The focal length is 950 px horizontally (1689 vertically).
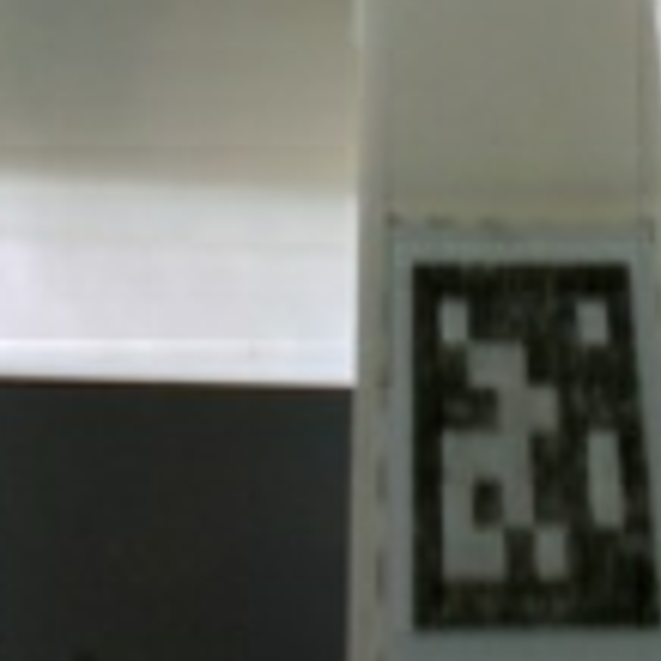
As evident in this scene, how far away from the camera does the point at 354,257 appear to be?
13.3 cm

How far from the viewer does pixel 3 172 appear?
0.424 ft

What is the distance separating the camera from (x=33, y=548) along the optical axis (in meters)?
0.240

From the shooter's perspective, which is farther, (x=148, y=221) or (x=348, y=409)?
(x=348, y=409)

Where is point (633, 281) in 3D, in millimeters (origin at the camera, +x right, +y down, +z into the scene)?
(27, -2, 83)

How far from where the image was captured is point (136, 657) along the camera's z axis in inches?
10.53

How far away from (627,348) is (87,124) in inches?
3.08

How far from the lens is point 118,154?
0.130m

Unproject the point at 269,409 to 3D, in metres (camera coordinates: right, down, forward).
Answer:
(-0.013, 0.009, 0.209)

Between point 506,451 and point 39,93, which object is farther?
point 39,93

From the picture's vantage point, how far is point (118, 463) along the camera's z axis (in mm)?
221

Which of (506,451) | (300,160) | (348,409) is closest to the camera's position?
(506,451)

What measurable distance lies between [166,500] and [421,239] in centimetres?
15.1

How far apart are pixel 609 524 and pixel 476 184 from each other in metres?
0.022

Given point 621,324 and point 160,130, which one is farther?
point 160,130

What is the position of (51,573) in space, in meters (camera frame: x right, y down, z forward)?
(-0.067, 0.033, 0.246)

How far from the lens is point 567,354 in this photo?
0.266ft

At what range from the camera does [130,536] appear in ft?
0.774

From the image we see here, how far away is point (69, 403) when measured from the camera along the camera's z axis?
0.689ft

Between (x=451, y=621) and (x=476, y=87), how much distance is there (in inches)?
1.22

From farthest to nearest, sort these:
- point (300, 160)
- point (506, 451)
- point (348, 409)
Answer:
point (348, 409), point (300, 160), point (506, 451)

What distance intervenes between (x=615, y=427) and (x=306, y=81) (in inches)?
2.63

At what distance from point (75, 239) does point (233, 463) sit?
9.0 cm
